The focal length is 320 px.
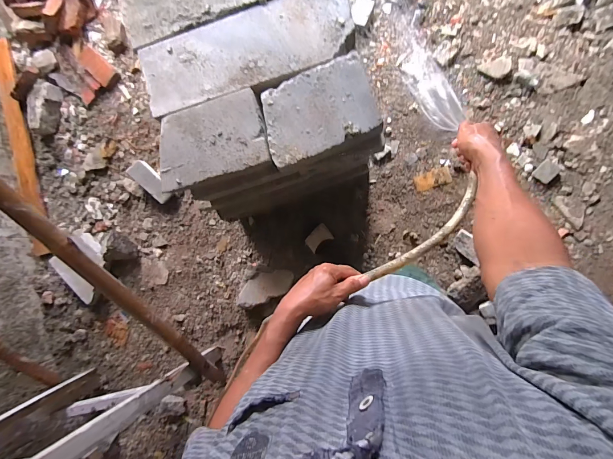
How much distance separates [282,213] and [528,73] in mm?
1047

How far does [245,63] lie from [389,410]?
88.4cm

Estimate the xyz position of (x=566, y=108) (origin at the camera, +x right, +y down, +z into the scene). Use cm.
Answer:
(94.2, -43.8, 113.0)

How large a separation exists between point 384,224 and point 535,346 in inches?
41.58

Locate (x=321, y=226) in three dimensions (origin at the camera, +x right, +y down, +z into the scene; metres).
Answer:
(0.062, -0.010, 1.310)

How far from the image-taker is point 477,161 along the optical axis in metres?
0.47

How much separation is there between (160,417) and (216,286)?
2.226 ft

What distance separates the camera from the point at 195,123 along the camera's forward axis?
0.88m

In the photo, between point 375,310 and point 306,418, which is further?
point 375,310

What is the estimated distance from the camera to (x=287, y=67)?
2.762 feet

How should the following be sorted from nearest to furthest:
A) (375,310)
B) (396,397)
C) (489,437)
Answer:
1. (489,437)
2. (396,397)
3. (375,310)

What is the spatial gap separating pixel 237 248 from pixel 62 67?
1192 millimetres

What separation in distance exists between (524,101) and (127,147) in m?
1.65

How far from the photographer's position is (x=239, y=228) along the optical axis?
139.8 centimetres

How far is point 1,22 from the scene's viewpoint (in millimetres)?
1630

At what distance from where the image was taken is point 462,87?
1.22 meters

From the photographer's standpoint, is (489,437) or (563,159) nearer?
(489,437)

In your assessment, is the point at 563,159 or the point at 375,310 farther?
the point at 563,159

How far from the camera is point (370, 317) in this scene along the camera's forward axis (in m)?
0.42

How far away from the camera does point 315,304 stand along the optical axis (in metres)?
0.44

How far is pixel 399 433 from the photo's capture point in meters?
0.20

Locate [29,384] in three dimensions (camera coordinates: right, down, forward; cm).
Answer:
(-121.5, 68.4, 143.1)

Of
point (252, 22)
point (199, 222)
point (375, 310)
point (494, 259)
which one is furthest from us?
point (199, 222)
